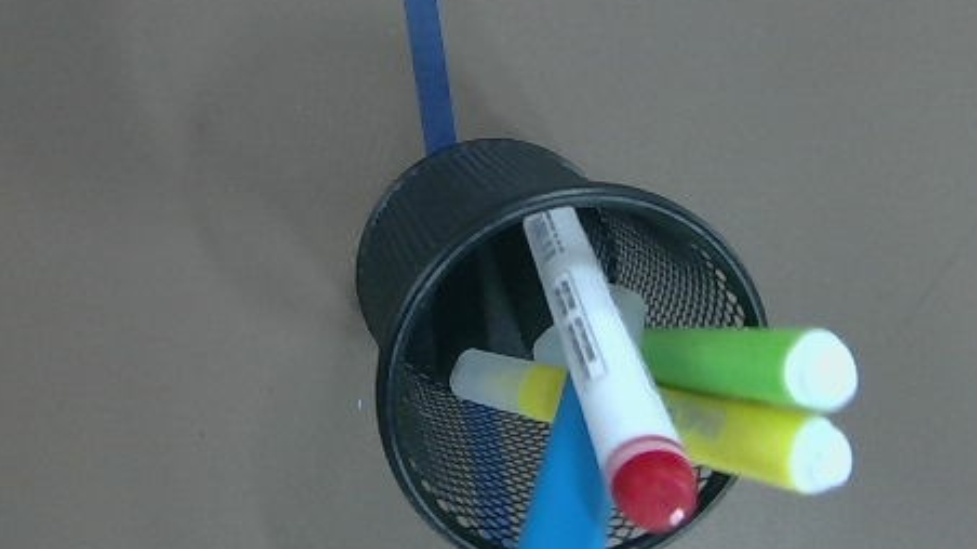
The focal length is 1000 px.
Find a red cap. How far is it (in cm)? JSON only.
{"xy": [653, 485], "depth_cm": 16.3}
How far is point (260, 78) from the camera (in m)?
0.292
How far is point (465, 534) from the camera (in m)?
0.222
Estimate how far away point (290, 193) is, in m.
0.299
